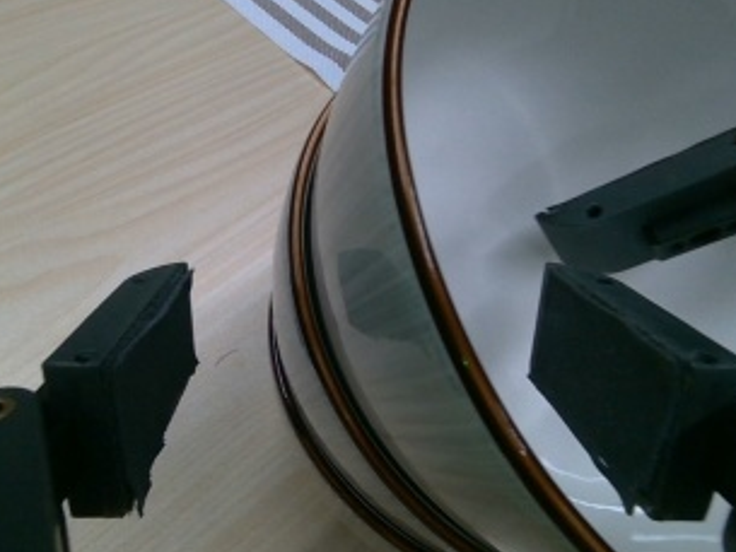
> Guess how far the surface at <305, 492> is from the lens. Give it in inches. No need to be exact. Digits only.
6
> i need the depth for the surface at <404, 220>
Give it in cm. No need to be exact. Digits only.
7
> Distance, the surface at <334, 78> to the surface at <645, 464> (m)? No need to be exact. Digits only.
0.25
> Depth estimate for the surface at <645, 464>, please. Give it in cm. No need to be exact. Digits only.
7
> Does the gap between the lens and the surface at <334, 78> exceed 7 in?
Yes
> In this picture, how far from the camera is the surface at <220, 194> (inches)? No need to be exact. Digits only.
9
